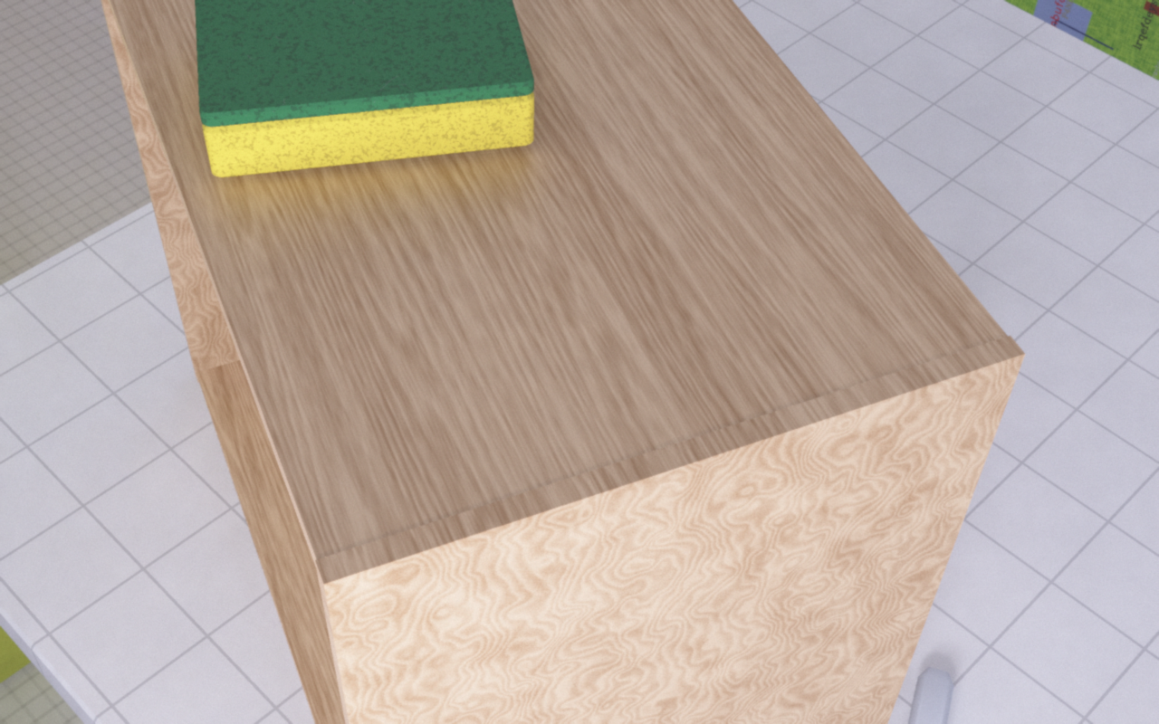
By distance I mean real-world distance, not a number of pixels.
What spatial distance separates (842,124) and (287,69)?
0.54 meters

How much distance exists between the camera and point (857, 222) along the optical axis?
51.5 centimetres

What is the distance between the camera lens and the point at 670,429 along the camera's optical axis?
452mm

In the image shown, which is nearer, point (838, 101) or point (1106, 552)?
point (1106, 552)

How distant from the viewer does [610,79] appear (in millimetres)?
563

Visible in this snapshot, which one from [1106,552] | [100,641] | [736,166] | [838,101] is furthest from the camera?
[838,101]

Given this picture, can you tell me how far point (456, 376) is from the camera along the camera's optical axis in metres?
0.46

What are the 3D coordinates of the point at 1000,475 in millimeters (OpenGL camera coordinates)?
(221, -60, -790)

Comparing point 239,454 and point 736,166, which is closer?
point 736,166

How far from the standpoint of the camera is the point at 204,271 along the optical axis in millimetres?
763

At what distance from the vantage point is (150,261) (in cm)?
87.8

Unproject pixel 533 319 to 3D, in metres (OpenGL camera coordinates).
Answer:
(-0.015, 0.014, -0.481)

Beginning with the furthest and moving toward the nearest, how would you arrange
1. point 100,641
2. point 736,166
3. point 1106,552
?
1. point 1106,552
2. point 100,641
3. point 736,166

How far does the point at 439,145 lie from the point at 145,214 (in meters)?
0.43

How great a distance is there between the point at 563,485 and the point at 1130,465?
1.530 ft

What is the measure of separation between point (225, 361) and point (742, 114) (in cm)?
37.5

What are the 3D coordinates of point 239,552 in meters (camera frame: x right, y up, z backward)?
(-0.168, -0.094, -0.746)

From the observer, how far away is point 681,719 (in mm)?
569

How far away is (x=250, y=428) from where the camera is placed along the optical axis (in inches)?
30.98

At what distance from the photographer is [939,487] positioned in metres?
0.52

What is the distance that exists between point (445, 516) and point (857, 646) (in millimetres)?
224

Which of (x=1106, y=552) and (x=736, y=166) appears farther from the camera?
(x=1106, y=552)

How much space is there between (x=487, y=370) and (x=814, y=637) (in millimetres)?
182
